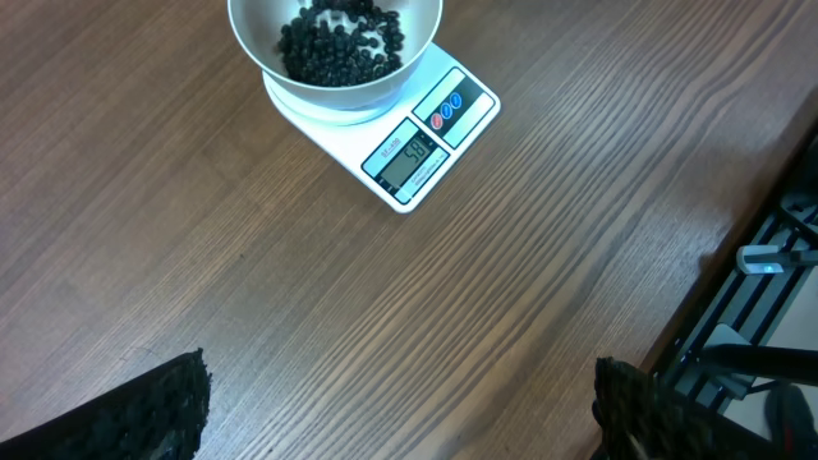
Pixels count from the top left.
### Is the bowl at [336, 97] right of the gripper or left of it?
left

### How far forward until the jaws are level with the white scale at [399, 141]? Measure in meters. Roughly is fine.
0.31 m

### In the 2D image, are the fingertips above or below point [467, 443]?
above

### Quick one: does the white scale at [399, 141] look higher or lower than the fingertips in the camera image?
higher

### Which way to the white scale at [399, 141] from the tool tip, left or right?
left

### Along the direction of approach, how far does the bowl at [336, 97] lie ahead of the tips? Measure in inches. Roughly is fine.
10 in

